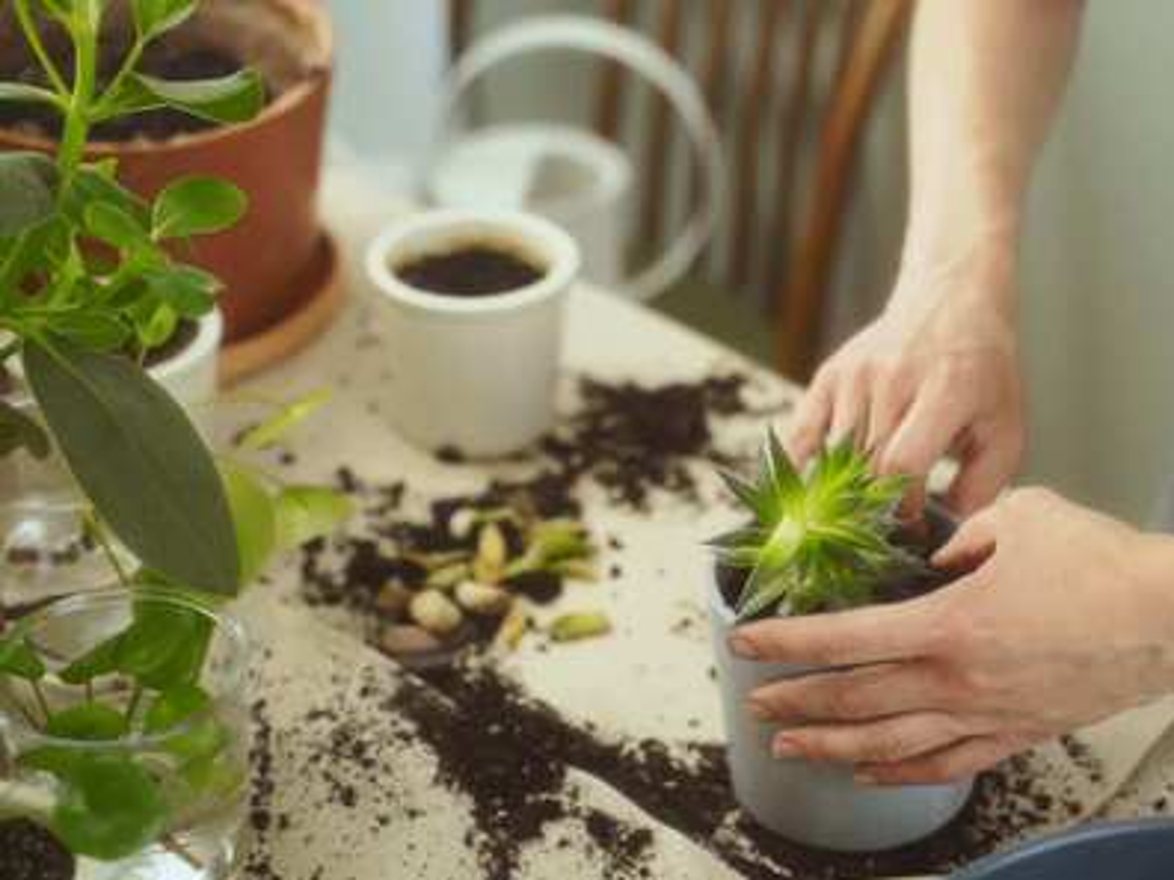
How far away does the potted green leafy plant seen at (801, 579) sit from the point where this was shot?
The camera is 1.1 m from the potted green leafy plant seen at (801, 579).
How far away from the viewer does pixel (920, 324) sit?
I'd estimate 1.2 m.
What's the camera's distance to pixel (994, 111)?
That's 1.3 m.
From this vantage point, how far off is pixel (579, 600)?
Maybe 1.3 m.
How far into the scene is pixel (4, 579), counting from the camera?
It's roughly 1.2 m from the lens.
